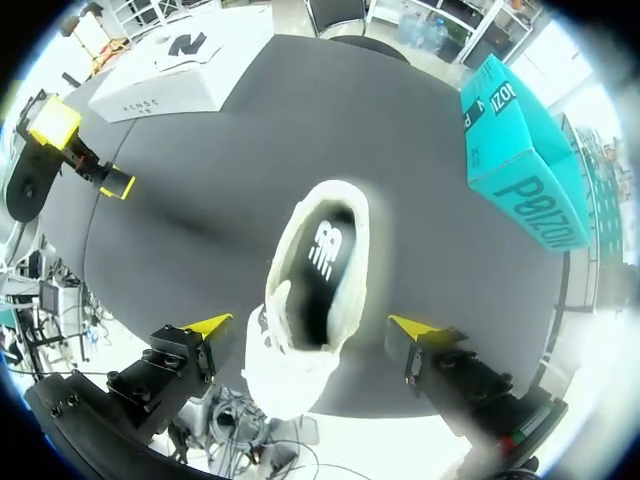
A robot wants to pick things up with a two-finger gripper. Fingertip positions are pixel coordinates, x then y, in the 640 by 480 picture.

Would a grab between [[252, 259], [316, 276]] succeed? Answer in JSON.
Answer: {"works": true}

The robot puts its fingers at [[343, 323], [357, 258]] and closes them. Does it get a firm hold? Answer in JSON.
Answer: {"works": false, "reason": "too_narrow"}

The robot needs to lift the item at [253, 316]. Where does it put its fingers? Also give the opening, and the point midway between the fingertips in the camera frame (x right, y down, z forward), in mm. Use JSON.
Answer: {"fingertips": [[259, 298], [348, 340]], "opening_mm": 90, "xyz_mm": [-8, 70, 179]}

